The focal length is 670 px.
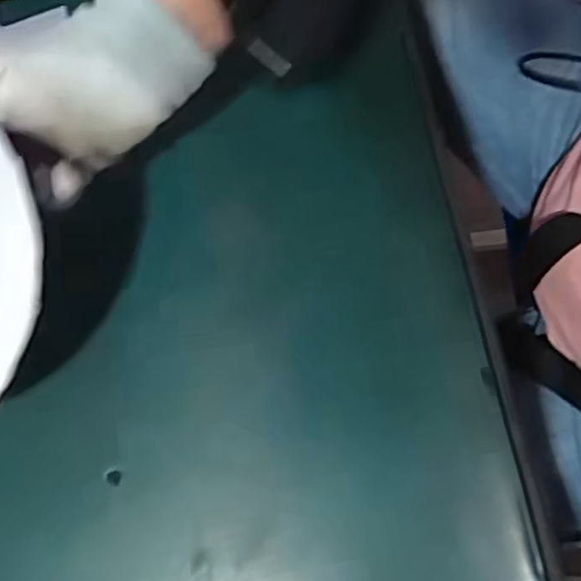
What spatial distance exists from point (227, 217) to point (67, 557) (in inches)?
8.27

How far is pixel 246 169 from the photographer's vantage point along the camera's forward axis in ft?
1.279

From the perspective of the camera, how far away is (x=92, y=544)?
0.382 metres

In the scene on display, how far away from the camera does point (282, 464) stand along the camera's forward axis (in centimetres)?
39.0

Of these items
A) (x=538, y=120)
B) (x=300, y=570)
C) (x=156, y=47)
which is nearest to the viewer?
(x=156, y=47)

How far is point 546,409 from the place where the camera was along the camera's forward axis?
1.843 ft

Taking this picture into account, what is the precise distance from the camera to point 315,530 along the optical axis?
38.0 cm

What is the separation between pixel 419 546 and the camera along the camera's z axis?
37.5 centimetres

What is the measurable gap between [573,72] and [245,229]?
34.7 cm

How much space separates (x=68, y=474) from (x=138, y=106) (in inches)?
8.40

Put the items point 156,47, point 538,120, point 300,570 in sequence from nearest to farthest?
1. point 156,47
2. point 300,570
3. point 538,120

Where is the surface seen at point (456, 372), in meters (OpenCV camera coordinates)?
(0.096, 0.047, 0.399)

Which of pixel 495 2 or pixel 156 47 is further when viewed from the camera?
pixel 495 2

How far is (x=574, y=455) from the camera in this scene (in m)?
0.539

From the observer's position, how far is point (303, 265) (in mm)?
404

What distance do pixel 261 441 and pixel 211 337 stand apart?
66mm

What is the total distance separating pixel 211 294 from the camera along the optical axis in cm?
39.9

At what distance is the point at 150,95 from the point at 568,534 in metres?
0.488

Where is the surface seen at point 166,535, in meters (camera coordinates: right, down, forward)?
(-0.069, 0.134, 0.381)

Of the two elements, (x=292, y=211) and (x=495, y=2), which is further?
(x=495, y=2)

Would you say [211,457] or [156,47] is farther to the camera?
[211,457]

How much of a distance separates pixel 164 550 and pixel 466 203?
2.750 feet

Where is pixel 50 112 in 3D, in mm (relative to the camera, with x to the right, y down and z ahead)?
(-109, -81, 295)
